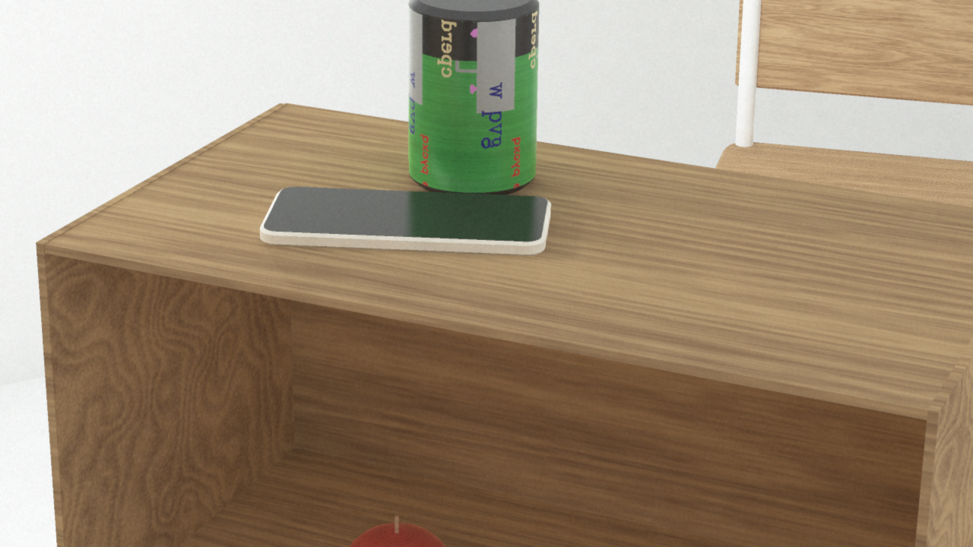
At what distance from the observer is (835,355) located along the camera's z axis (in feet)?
3.587

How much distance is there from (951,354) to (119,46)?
2.795m

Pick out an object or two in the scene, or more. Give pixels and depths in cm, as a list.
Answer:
- can (473,94): 126.3 cm

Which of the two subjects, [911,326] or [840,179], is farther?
[840,179]

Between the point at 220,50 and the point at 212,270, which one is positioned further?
the point at 220,50

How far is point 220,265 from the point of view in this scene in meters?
1.192

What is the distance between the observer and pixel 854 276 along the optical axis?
1187 millimetres

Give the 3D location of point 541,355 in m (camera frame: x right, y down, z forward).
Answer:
(0.035, 0.052, 1.432)

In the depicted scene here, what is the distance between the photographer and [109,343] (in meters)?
1.296

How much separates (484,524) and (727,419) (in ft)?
0.565

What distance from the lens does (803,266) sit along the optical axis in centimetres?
120.0

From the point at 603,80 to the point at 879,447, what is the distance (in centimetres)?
295.6

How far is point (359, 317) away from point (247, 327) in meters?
0.077

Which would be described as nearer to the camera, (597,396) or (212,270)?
(212,270)

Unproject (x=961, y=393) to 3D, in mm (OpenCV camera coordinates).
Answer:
(228, 58, 1083)

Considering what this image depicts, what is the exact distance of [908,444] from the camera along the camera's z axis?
1.349 meters

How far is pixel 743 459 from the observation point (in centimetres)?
139.8

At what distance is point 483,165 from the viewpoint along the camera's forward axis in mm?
1279
